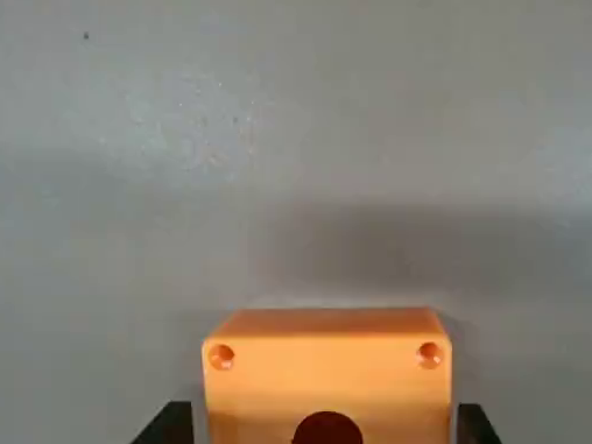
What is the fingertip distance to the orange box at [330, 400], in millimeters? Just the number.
22
